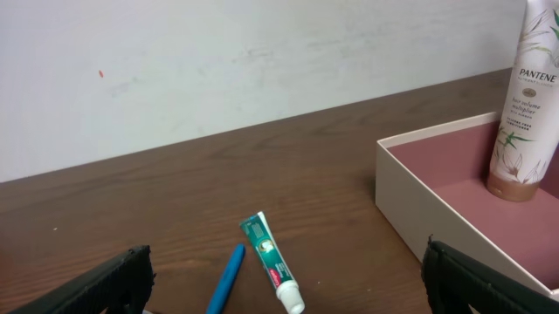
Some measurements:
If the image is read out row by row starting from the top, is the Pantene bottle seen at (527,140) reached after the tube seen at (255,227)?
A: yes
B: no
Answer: B
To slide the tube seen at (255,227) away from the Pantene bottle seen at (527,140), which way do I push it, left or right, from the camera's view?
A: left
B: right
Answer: A
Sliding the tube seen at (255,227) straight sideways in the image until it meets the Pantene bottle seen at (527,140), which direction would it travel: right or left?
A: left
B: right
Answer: B
